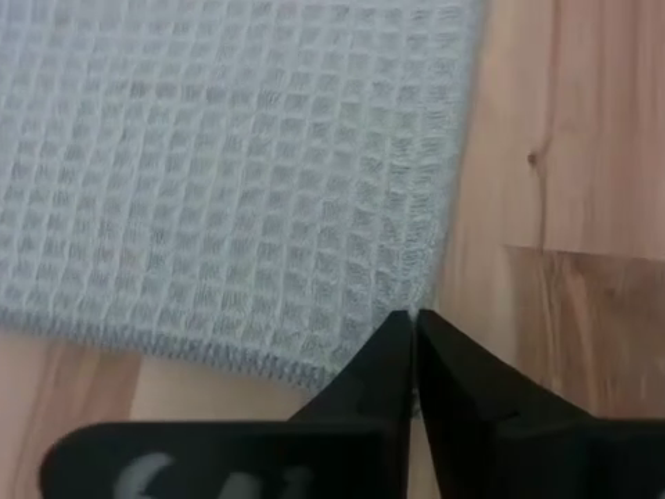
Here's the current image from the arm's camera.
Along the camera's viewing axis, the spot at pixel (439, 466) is 0.081 m out.
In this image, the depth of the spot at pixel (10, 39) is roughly 0.144 m.
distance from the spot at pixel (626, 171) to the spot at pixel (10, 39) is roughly 0.180 m
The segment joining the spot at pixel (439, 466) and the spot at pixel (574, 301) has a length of 0.052 m.
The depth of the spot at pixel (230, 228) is 0.121 m.
